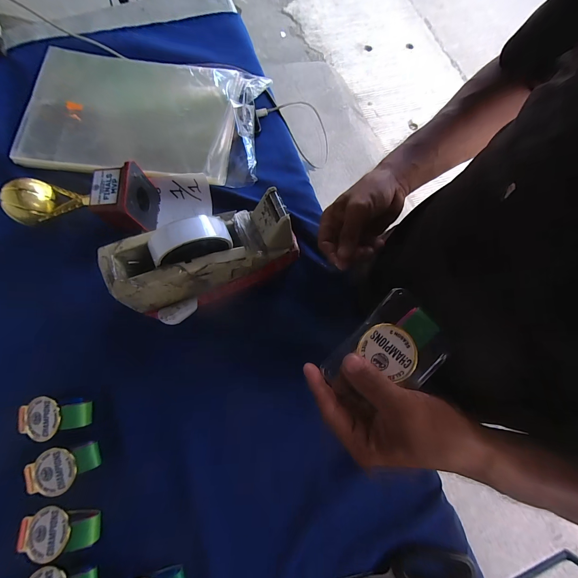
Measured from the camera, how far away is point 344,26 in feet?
5.93

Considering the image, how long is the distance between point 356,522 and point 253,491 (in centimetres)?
12.9

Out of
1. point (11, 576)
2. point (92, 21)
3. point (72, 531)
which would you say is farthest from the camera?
point (92, 21)

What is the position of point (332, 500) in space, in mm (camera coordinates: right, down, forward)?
(55, 265, 335)

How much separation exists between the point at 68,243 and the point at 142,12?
42.1 centimetres

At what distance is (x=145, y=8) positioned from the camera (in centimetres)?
47.9

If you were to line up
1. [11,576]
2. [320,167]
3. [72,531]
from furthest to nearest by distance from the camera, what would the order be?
[320,167] → [11,576] → [72,531]

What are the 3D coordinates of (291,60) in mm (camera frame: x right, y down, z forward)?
(18, -1349, 1644)

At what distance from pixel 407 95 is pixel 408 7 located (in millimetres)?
655

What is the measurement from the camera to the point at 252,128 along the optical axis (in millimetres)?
403

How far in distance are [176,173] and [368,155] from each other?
56.17 inches

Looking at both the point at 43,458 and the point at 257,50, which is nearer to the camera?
the point at 43,458

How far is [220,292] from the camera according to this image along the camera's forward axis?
0.36 meters

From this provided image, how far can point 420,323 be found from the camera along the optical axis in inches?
9.15

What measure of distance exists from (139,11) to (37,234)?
0.42 metres

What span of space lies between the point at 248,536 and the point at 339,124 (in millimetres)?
1701

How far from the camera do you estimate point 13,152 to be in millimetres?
402

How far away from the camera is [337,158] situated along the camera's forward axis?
147.7cm

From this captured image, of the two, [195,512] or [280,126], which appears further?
[280,126]

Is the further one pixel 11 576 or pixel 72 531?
pixel 11 576

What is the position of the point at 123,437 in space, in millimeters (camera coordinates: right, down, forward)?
(-201, 182, 328)

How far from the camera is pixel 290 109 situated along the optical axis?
1386 millimetres

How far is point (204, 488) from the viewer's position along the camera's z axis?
0.33m
